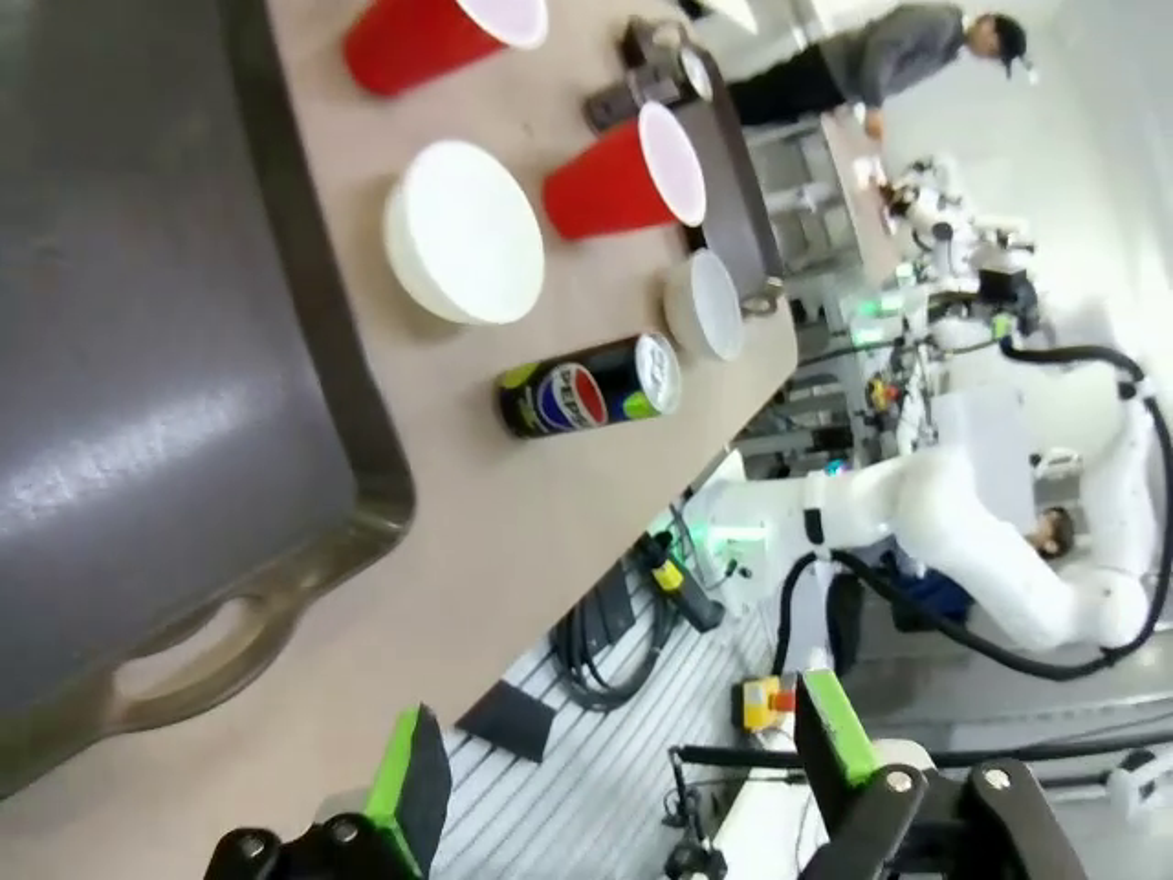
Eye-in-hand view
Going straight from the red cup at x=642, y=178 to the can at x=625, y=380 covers 17.1 centimeters.
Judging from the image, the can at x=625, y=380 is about 12.0 centimeters long.
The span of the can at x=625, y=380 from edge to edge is 4.8 centimeters.
